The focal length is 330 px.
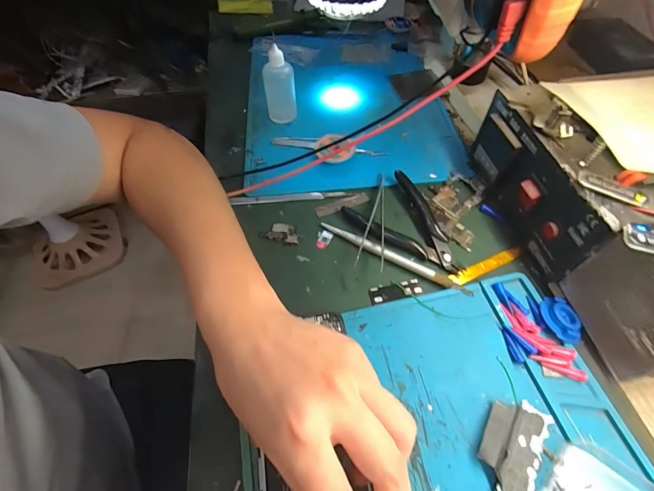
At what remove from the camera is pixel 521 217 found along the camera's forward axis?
294 mm

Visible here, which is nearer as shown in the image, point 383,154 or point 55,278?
point 383,154

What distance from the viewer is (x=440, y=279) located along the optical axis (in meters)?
0.283

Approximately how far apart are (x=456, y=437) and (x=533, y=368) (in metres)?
0.076

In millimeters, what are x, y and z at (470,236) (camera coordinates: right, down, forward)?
(134, -8, 311)

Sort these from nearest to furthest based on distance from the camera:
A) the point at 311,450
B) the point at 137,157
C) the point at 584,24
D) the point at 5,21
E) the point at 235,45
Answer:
the point at 311,450 → the point at 137,157 → the point at 584,24 → the point at 235,45 → the point at 5,21

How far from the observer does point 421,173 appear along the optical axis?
1.175 ft

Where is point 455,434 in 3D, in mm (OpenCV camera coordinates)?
(85, 125, 221)

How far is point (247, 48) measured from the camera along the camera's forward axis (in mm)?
510

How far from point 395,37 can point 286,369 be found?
513mm

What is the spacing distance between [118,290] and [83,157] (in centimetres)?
109.5

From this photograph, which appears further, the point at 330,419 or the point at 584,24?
the point at 584,24

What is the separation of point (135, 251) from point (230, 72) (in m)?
0.998

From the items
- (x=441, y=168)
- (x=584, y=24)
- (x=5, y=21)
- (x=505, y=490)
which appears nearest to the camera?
(x=505, y=490)

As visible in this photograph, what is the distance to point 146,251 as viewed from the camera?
133.7 centimetres

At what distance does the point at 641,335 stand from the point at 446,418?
0.471 ft

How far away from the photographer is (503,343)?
0.254 metres

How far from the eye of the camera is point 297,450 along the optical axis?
15.5 centimetres

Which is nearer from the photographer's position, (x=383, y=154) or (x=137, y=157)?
(x=137, y=157)

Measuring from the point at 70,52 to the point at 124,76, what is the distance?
0.148 meters

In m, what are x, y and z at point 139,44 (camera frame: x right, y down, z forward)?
(-0.502, -0.537, 0.891)

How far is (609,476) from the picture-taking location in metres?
0.202

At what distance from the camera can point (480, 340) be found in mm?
256
